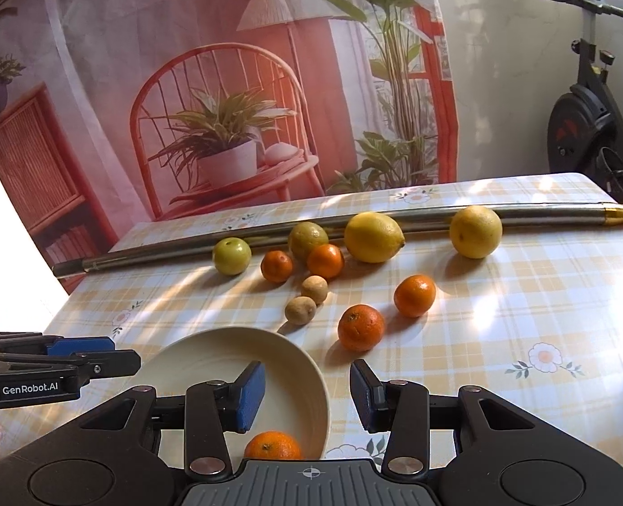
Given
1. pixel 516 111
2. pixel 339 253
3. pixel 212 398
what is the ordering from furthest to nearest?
1. pixel 516 111
2. pixel 339 253
3. pixel 212 398

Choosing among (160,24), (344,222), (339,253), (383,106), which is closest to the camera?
(339,253)

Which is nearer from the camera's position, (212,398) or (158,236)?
(212,398)

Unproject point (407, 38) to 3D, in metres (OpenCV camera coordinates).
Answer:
(0.262, -0.597, 0.763)

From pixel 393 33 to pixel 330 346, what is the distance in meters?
0.841

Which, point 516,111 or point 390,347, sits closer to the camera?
point 390,347

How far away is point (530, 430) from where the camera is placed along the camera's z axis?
0.187 ft

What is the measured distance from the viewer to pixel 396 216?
386 millimetres

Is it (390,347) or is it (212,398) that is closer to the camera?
(212,398)

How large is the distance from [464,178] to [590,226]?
45.60 inches

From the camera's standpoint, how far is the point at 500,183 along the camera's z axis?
1.510ft

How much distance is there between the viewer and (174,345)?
11.25 inches

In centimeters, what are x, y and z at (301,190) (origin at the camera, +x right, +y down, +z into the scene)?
(-2.4, -16.1, 85.1)

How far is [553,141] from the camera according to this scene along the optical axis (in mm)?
1031

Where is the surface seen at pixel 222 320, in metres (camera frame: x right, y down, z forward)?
(-0.095, 0.070, 0.344)

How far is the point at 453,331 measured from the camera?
262 millimetres

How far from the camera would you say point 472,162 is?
1338 millimetres

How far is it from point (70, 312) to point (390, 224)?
0.499m

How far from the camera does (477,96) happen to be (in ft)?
3.841

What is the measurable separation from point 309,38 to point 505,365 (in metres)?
0.764

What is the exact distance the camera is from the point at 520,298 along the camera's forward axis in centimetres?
26.9

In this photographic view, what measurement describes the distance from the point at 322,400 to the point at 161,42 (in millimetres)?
720

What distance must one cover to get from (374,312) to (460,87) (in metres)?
1.296
